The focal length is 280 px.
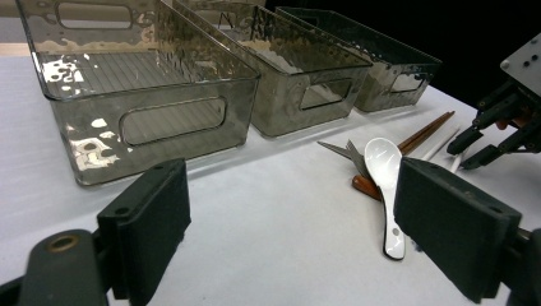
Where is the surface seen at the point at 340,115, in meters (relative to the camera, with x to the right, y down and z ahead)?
(0.091, -0.050, 0.363)

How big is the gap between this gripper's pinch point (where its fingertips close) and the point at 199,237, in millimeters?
112

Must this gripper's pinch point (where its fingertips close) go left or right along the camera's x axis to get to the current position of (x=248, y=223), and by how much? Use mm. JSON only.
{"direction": "left", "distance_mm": 26}

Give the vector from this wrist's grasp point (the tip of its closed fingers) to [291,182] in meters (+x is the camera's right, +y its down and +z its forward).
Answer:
(0.010, 0.020, 0.144)

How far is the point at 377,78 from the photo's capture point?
0.368 m

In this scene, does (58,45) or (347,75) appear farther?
(58,45)

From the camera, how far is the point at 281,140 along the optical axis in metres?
0.306

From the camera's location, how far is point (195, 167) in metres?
0.246

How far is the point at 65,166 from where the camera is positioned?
0.710 feet

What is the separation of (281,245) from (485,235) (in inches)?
5.99

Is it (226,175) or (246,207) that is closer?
(246,207)

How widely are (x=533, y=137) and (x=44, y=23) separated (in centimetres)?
57.1

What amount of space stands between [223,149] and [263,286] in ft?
0.444

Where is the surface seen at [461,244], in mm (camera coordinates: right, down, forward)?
(49, 23, 71)

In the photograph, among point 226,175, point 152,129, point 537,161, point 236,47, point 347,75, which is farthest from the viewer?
point 537,161

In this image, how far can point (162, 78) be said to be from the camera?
1.166ft

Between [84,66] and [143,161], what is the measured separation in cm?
20.7

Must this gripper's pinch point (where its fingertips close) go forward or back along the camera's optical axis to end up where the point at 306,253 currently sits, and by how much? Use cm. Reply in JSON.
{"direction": "forward", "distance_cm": 8.8}

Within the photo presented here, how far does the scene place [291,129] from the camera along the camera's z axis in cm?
31.5

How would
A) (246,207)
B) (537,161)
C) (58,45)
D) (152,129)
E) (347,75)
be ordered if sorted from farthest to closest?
(537,161) → (58,45) → (347,75) → (152,129) → (246,207)

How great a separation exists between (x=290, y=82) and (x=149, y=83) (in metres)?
0.185

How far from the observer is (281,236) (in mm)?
209

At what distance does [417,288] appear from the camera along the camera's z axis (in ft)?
0.648

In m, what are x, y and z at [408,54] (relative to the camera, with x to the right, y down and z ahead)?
(0.237, -0.169, 0.469)

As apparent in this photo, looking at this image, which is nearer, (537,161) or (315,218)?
(315,218)

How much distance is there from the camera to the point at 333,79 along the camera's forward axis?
0.997 ft

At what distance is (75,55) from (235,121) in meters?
0.261
